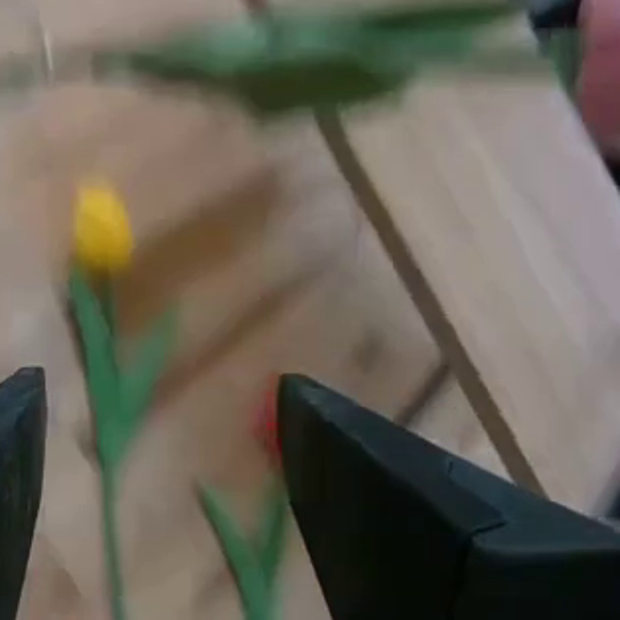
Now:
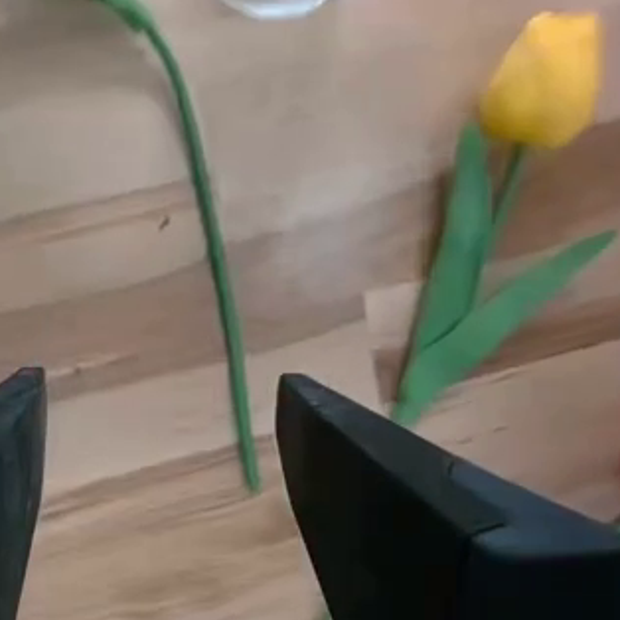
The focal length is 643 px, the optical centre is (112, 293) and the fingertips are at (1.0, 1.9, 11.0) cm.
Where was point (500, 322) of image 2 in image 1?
[139, 383]
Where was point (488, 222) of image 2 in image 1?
[106, 323]
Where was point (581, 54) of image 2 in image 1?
[112, 205]
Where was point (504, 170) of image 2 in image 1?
[102, 291]
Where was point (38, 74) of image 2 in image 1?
out of view
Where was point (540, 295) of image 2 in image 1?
[159, 354]
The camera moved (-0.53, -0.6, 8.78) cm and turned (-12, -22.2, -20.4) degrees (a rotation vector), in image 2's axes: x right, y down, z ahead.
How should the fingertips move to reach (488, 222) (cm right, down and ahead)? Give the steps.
Same point in image 1: (106, 323)
Lens distortion: small
With the camera's turn undone = (106, 323) rotated by (12, 22.2, 20.4) degrees = (378, 229)
Shift in x = 378 - 488 = -110 px
Pixels from centre = 378 - 112 = 266 px
Depth = (focal length · move right - pixels from centre · move ahead) / shift = (643 · (-0.53) - 266 · 8.78) / (-110) = (-340.79 - 2335.48) / (-110) = -2676.27 / (-110) = 24.3 cm
Right of the camera = (x - centre x) · depth / focal length = (488 - 112) · 24.3 / 643 = 14.2 cm
Down from the camera = (y - centre y) · depth / focal length = (222 - 293) · 24.3 / 643 = -2.7 cm
Offset = (right, down, depth) - fingertips = (14.2, -2.7, 24.3) - (1.0, 1.9, 11.0) = (13.2, -4.6, 13.3) cm
Is that point where the fingertips would close? no
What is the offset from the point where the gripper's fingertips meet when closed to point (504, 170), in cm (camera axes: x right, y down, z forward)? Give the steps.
Same point in image 1: (102, 291)
Lens distortion: small
With the camera's turn undone = (102, 291) rotated by (12, 22.2, 20.4) degrees = (388, 194)
Shift in x = 388 - 504 = -116 px
Pixels from centre = 388 - 112 = 276 px
Depth = (focal length · move right - pixels from centre · move ahead) / shift = (643 · (-0.53) - 276 · 8.78) / (-116) = (-340.79 - 2423.28) / (-116) = -2764.07 / (-116) = 23.8 cm
Right of the camera ≈ 14.7 cm
Down from the camera ≈ -4.6 cm
Offset = (right, down, depth) - fingertips = (14.7, -4.6, 23.8) - (1.0, 1.9, 11.0) = (13.7, -6.5, 12.8) cm
Is that point where the fingertips would close? no
